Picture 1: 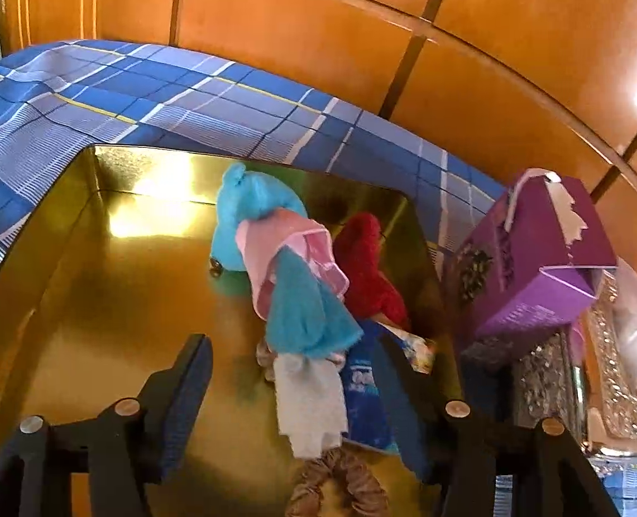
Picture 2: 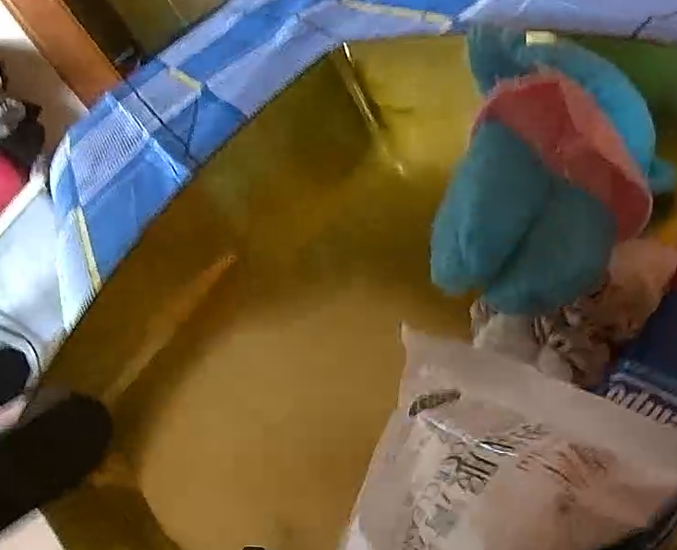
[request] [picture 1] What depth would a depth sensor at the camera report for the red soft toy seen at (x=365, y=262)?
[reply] 9.5 inches
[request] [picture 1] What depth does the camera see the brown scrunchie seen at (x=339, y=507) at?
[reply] 6.5 inches
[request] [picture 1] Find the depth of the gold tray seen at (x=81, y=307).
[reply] 7.6 inches
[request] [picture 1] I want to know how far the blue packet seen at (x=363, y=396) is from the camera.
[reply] 7.1 inches
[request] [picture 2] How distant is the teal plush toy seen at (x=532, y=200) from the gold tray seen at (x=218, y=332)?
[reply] 7.0 inches
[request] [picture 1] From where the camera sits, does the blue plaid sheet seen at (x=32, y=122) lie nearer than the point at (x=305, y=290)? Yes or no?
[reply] no
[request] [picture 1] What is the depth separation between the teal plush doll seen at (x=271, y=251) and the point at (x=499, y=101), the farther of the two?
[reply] 9.2 inches
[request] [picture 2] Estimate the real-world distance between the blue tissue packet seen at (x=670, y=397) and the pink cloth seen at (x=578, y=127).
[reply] 3.0 inches
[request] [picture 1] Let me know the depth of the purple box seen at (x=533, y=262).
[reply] 6.8 inches
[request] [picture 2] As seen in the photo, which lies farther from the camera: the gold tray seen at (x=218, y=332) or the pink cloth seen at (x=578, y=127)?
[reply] the gold tray
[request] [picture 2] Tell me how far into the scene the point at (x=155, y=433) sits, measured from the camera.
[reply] 10.0 inches
